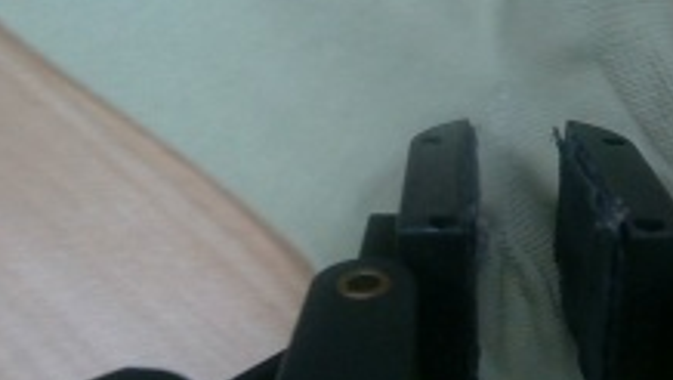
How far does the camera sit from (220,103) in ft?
0.376

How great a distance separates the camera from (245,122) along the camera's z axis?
11.1 cm

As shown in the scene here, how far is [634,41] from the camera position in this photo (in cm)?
9.8

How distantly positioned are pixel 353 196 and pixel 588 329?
3.9 centimetres

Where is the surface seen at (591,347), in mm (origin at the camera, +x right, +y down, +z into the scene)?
(30, 19, 77)

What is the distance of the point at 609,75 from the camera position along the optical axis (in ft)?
0.324

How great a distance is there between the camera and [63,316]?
124 millimetres

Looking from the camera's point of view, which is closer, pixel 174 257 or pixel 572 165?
pixel 572 165

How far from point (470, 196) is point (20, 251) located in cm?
8.9

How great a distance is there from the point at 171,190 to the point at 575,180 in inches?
2.95

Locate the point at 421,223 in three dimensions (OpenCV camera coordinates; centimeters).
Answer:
(0.9, 0.4, 7.3)

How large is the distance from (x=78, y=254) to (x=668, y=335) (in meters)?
0.099

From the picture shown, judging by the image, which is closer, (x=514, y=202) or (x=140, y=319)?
(x=514, y=202)

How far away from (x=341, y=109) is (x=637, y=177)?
0.049 meters

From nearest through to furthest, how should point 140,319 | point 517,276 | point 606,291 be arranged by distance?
1. point 606,291
2. point 517,276
3. point 140,319

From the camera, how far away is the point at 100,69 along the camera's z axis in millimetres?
138

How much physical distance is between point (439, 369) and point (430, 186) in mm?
21

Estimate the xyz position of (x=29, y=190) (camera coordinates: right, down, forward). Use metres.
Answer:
(-0.055, 0.000, 0.134)

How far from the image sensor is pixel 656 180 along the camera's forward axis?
0.077 metres

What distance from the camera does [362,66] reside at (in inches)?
4.36

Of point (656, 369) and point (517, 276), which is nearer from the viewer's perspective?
point (656, 369)

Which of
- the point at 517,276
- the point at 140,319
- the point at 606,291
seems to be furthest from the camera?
the point at 140,319

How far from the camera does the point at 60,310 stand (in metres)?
0.125
